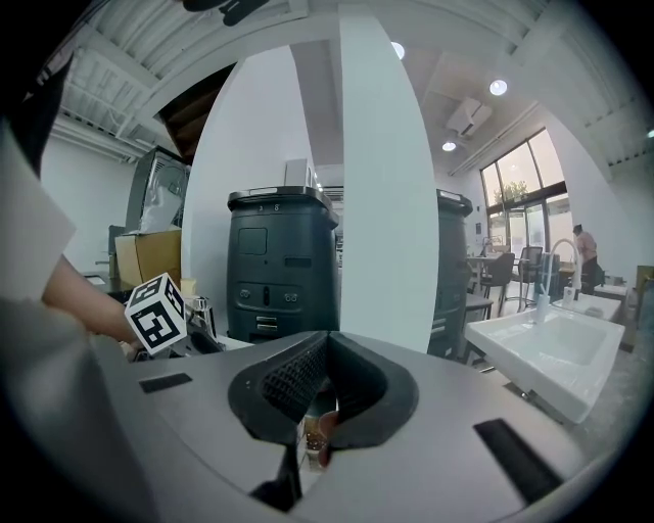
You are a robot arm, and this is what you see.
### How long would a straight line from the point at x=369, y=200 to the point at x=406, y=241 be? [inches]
4.5 inches.

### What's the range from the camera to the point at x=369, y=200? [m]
0.303 meters.

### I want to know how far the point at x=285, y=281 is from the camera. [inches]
26.1 inches.

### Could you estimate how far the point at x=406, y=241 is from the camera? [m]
0.297 meters.

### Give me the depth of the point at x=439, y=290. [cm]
60.8 centimeters.

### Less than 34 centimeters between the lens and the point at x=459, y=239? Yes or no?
No.

